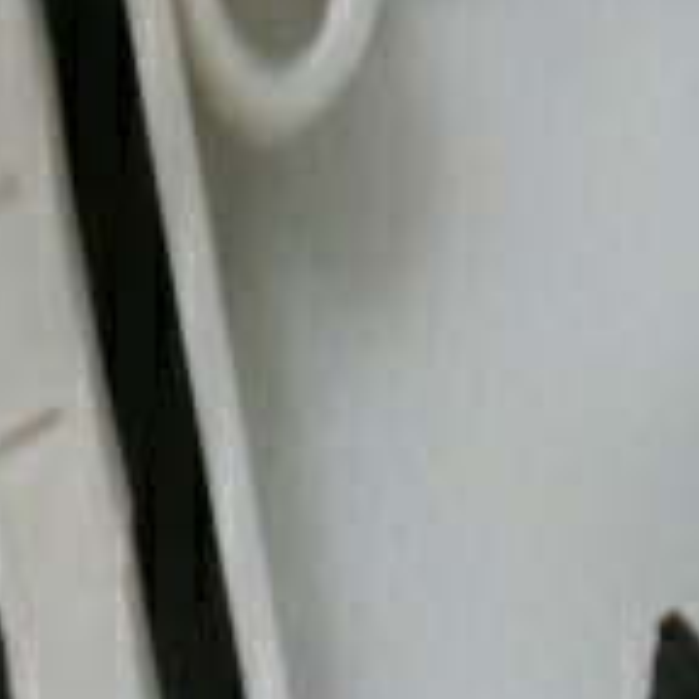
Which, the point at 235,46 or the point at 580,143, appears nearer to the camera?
the point at 235,46

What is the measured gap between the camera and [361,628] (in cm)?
14.5

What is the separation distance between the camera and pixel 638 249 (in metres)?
0.155

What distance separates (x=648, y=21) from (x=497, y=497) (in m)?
0.060

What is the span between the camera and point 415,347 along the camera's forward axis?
145 millimetres

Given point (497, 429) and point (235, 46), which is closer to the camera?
point (235, 46)

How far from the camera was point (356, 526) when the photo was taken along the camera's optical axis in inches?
5.67

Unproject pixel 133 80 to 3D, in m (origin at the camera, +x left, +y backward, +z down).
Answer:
(0.038, -0.131, -0.027)

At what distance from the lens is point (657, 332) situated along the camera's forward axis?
0.156 meters

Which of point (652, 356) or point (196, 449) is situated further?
point (652, 356)

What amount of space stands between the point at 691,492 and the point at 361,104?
7.9 centimetres

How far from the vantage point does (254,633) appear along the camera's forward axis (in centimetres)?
13.9

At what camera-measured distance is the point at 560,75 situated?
0.491 ft

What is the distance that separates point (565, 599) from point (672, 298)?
0.039 metres

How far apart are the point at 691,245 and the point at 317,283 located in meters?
0.074

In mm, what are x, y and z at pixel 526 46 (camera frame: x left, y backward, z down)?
(-33, -148, -32)

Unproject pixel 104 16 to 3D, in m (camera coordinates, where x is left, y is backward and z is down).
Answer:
(0.043, -0.129, -0.033)

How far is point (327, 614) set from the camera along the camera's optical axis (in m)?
0.143

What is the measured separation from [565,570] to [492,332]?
3.0 cm

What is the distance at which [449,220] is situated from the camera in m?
0.146
